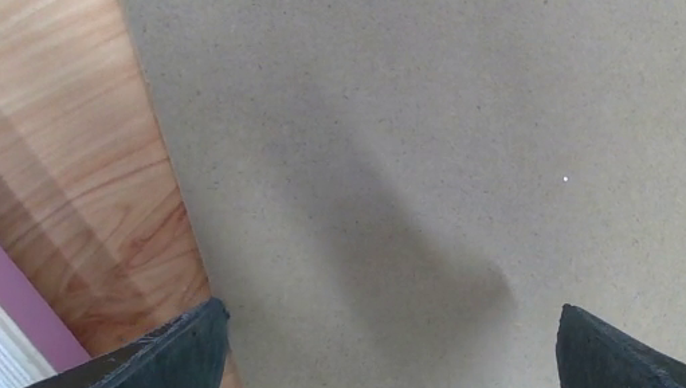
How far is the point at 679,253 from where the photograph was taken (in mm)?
171

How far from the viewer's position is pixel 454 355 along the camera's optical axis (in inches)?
6.29

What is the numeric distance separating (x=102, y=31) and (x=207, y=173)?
0.128 ft

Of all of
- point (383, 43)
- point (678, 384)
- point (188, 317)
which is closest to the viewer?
point (678, 384)

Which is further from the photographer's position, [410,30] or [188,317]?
[410,30]

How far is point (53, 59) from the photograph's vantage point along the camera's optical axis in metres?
0.14

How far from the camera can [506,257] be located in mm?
161

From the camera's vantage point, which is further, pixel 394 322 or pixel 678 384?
pixel 394 322

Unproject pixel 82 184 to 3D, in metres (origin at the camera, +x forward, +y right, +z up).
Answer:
(0.142, -0.061, 0.002)

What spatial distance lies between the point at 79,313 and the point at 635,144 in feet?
0.52

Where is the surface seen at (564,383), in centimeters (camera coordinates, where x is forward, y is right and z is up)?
(13.4, 5.4, -4.6)

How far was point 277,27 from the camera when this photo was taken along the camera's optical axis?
14.8cm

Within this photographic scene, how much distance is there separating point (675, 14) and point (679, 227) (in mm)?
63

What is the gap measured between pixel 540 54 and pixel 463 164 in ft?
0.12

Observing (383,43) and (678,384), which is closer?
(678,384)

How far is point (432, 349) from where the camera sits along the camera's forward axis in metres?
0.16

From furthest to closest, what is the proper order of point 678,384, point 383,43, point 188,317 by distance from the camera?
point 383,43, point 188,317, point 678,384

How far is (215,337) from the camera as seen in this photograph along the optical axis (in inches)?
5.52

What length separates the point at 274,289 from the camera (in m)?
0.15

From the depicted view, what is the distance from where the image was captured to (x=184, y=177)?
146 mm

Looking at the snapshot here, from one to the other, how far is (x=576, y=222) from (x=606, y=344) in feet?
0.20

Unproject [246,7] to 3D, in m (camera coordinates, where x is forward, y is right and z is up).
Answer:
(0.146, -0.023, 0.044)
